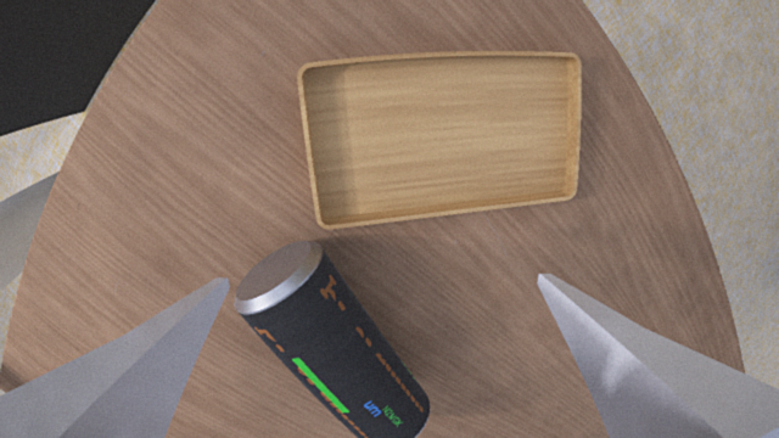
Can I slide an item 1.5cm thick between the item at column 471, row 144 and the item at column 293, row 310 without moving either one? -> no
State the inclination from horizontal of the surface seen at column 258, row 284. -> roughly 90 degrees
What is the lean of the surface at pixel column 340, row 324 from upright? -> roughly 45 degrees
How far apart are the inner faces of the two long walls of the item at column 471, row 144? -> roughly 7.8cm
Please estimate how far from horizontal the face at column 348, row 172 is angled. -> roughly 0 degrees
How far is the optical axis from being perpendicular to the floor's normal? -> roughly 67 degrees
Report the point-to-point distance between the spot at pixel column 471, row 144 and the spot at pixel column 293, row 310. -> roughly 12.1cm
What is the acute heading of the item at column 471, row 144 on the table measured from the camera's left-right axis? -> roughly 5 degrees
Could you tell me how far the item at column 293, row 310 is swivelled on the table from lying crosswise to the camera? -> roughly 62 degrees
